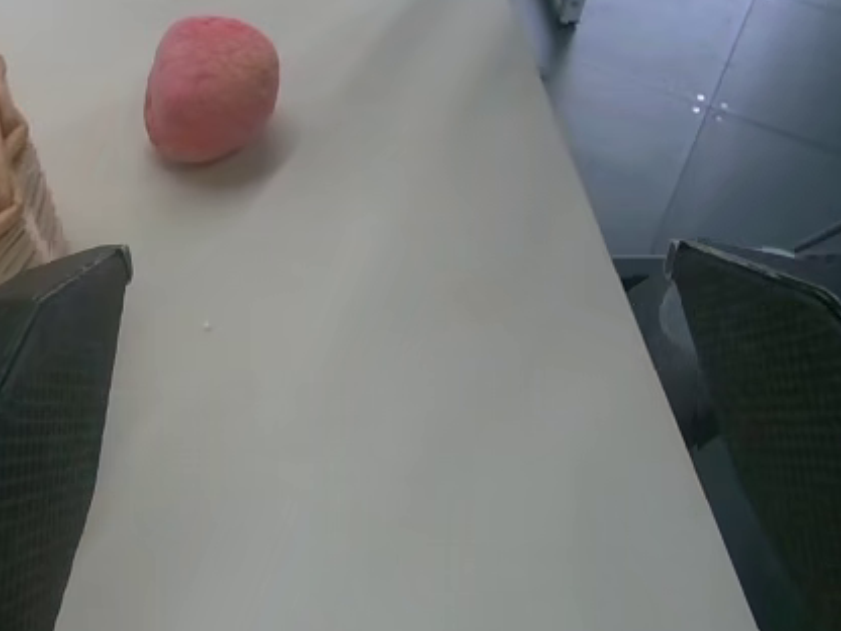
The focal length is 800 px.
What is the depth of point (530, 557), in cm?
23.2
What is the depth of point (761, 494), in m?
0.082
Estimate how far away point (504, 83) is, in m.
0.375
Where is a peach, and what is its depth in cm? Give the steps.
Position in the image: (213, 81)
Endpoints: (211, 17), (211, 160)
Apparent size = 160 - 17 = 143 px
Actual size: about 5.8 cm
Depth = focal length * actual size / apparent size = 800 * 5.8 / 143 = 32.4 cm
